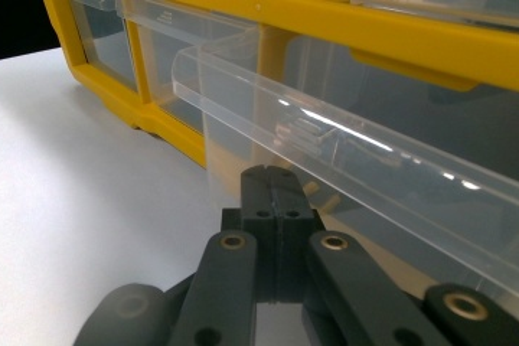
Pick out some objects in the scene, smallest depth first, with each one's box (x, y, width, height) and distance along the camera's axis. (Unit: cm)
1. clear plastic drawer: [120, 0, 134, 133]; 16.9 cm
2. clear plastic drawer: [72, 0, 65, 91]; 26.4 cm

